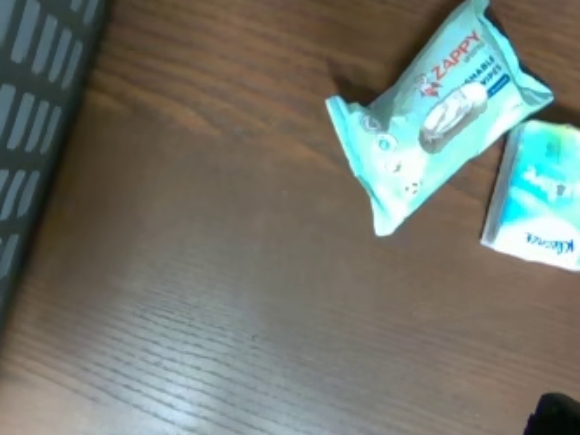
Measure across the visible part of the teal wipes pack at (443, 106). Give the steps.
Real size ≈ 10.3 cm
Edge pixels: (353, 170), (516, 55)
Size in the image = √((516 - 353)² + (170 - 55)²) = 199 px
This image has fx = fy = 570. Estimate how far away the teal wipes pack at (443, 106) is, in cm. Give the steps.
Depth = focal length · real size / size in the image = 570 · 10.3 / 199 = 29.5 cm
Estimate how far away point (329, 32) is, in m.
0.337
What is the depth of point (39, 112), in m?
0.276
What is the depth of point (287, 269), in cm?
34.4
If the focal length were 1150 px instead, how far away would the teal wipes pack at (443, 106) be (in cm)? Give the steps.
Depth = focal length · real size / size in the image = 1150 · 10.3 / 199 = 59.5 cm
